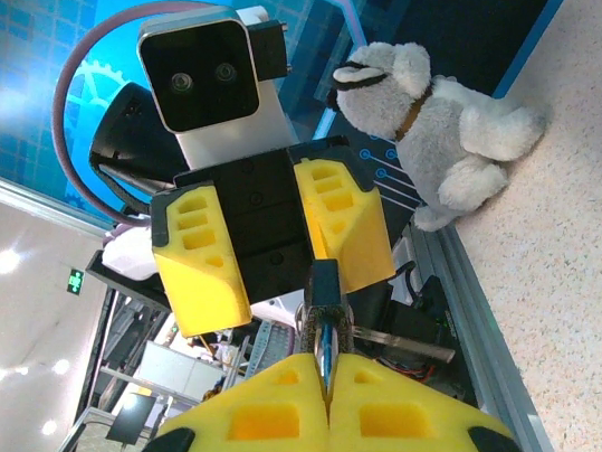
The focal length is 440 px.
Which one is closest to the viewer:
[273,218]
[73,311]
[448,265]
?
[273,218]

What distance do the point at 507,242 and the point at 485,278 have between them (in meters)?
0.044

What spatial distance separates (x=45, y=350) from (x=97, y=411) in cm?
143.1

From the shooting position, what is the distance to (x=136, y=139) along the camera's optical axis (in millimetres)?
258

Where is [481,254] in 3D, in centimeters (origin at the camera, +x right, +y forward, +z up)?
(20.0, 47.2, -3.1)

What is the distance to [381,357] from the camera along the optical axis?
44.8 cm

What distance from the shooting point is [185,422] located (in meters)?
0.067

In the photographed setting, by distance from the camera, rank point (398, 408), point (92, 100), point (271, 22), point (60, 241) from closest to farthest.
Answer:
point (398, 408), point (271, 22), point (92, 100), point (60, 241)

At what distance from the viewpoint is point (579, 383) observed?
0.918 ft

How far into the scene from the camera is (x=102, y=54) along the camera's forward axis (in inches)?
27.41

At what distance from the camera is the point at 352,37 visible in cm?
64.0

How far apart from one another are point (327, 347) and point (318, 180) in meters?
0.087

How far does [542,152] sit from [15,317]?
4.632m

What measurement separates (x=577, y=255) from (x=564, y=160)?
0.110 m

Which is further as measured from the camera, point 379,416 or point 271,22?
point 271,22

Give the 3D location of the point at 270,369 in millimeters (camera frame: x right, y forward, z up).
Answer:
(-6, 85, -28)

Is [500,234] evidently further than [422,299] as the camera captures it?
No

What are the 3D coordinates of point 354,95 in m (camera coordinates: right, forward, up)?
(0.060, 0.482, 0.145)

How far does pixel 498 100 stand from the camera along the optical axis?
49.5 cm

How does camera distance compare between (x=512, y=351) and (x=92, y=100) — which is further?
(x=92, y=100)

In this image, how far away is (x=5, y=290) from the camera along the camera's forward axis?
12.557 ft

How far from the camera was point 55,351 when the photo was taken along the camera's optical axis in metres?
4.662

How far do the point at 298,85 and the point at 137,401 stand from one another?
3472mm
